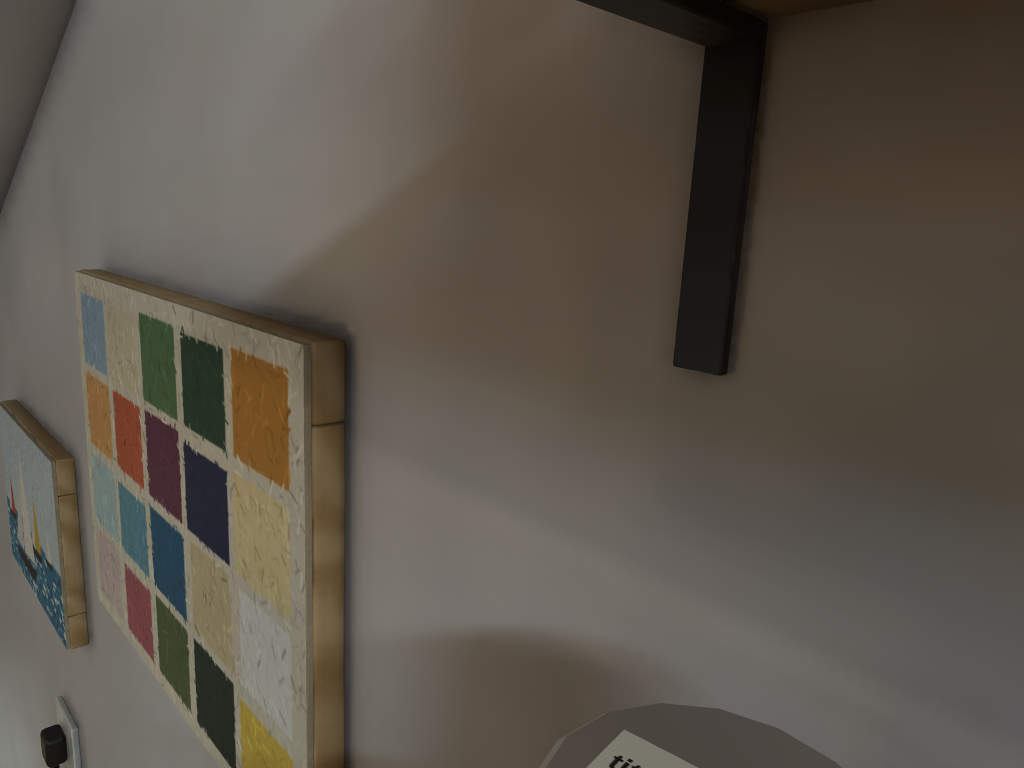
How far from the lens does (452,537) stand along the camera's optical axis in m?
0.30

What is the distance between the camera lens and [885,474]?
174 millimetres

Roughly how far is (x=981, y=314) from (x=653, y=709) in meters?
0.11

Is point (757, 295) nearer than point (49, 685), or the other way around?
point (757, 295)

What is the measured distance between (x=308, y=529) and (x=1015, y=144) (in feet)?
1.01

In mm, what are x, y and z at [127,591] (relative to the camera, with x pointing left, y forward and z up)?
(313, 599, -169)

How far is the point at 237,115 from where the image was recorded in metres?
0.41

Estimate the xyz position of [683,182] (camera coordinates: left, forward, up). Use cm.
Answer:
(-4.8, 20.6, 5.6)

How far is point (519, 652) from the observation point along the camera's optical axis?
28.0 centimetres

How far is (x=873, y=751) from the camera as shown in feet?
0.60

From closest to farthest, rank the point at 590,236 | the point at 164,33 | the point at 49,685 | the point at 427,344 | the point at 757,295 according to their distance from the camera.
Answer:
the point at 757,295 < the point at 590,236 < the point at 427,344 < the point at 164,33 < the point at 49,685

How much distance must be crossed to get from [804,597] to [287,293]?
11.56 inches

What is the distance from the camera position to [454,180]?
0.28m

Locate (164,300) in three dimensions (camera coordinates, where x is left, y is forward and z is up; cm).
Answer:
(21.7, 45.9, 5.2)

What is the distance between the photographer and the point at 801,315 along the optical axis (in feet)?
0.61

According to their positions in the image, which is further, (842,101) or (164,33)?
(164,33)

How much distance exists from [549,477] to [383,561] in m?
0.12

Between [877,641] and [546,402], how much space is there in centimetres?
12.2

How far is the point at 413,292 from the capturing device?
305 mm

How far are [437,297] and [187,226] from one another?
0.27 meters

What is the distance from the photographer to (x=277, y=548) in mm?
376

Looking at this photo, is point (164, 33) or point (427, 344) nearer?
point (427, 344)

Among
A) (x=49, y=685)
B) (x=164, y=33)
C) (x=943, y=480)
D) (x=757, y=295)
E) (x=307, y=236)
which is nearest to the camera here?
(x=943, y=480)
